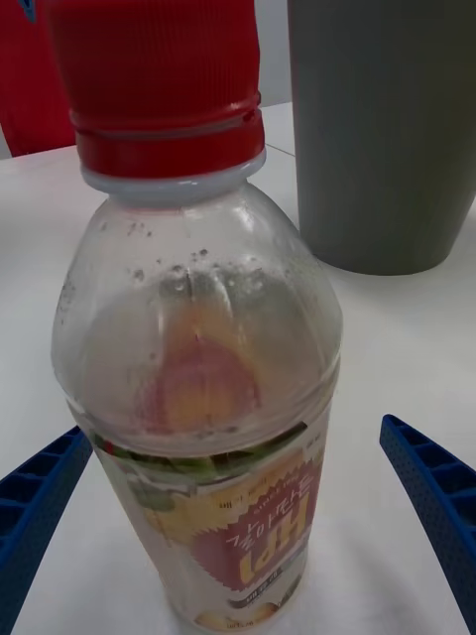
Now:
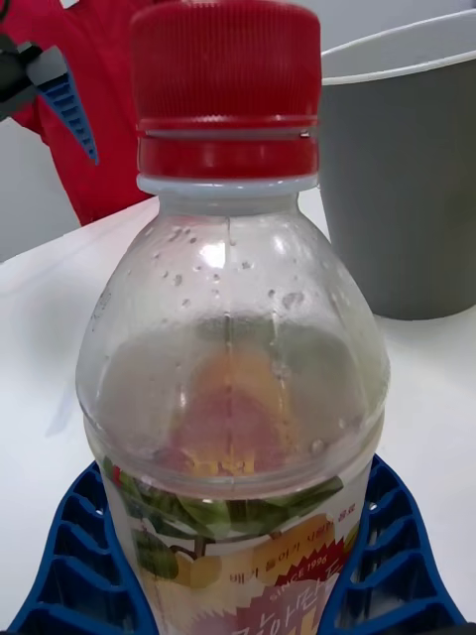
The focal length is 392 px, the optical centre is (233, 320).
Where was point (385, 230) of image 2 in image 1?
[362, 159]
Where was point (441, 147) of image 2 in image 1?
[441, 55]
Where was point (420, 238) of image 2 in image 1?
[398, 173]
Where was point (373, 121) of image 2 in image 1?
[373, 9]
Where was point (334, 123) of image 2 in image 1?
[328, 12]
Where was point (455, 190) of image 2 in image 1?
[444, 116]
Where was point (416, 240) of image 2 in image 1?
[393, 175]
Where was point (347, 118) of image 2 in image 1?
[344, 4]
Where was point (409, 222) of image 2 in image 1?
[389, 151]
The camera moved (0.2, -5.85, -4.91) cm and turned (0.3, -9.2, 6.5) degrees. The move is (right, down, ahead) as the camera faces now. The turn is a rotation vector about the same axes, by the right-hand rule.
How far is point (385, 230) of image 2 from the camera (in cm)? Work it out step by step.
In image 1: (362, 159)
Lens distortion: small
With the camera's turn undone = (362, 159) rotated by (-0.3, 9.2, -6.5) degrees = (415, 133)
Disparity in y = 133 - 230 = -97 px
Pixels from centre = 133 - 320 = -187 px
Depth = (focal length × move down - pixels from centre × move ahead) / disparity = (392 × (-5.85) - (-187) × (-4.91)) / (-97) = (-2293.2 - 918.17) / (-97) = -3211.37 / (-97) = 33.1 cm
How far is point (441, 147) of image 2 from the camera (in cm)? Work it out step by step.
In image 1: (441, 55)
Lens distortion: small
With the camera's turn undone = (441, 55) rotated by (-0.3, 9.2, -6.5) degrees = (493, 4)
Disparity in y = 4 - 147 = -143 px
Pixels from centre = 4 - 320 = -316 px
Depth = (focal length × move down - pixels from centre × move ahead) / disparity = (392 × (-5.85) - (-316) × (-4.91)) / (-143) = (-2293.2 - 1551.56) / (-143) = -3844.76 / (-143) = 26.9 cm
